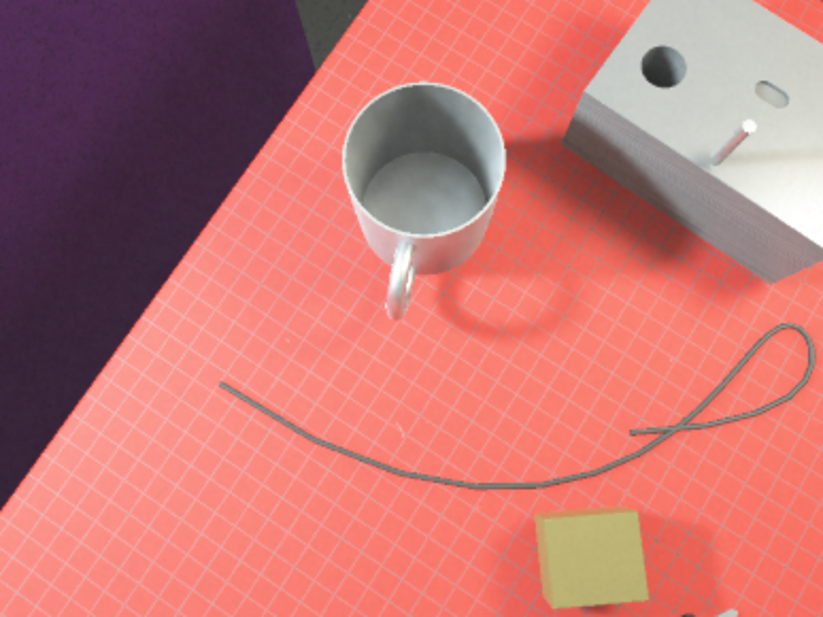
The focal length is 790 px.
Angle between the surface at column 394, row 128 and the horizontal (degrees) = 89°
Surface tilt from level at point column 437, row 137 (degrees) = 89°
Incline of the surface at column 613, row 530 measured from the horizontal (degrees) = 0°
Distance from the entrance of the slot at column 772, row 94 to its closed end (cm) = 0.3 centimetres
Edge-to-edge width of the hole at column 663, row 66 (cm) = 2.6 centimetres
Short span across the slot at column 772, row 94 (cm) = 1.1 centimetres
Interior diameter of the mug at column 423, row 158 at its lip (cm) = 8.3 centimetres
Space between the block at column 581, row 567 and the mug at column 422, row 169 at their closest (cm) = 13.7 centimetres
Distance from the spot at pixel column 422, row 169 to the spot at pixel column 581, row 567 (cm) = 26.0 centimetres
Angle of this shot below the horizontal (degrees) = 80°
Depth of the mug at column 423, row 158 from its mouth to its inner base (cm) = 9.4 centimetres
